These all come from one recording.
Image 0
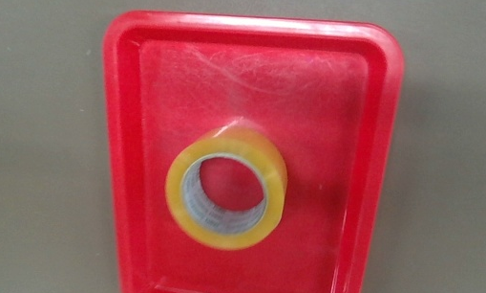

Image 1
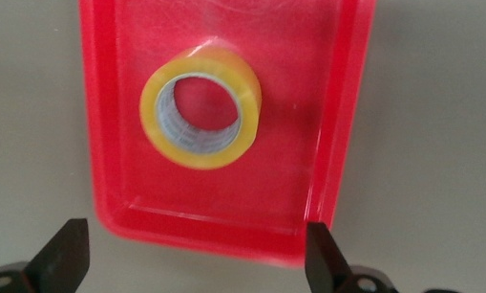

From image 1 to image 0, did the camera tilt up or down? up
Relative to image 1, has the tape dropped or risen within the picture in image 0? dropped
